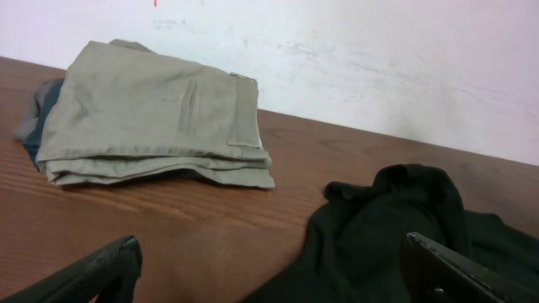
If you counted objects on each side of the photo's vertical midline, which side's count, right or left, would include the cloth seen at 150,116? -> Left
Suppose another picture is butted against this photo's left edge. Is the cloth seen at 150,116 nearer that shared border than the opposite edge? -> Yes
